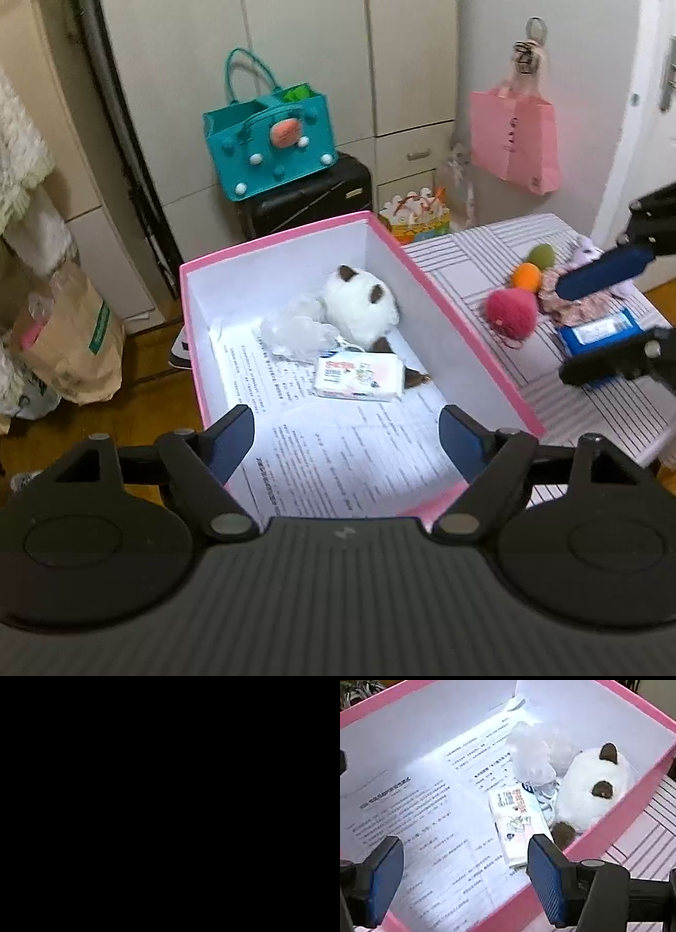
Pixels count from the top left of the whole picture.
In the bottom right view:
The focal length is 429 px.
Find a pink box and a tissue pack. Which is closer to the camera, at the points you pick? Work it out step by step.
Pink box: pixel (620, 810), depth ≈ 29.8 cm
Tissue pack: pixel (516, 825), depth ≈ 35.9 cm
Depths: 29.8 < 35.9
Closer: pink box
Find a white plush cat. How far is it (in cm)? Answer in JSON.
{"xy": [593, 786], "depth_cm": 34.5}
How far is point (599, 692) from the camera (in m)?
0.387
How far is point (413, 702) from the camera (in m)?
0.380
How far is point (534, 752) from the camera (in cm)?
38.7
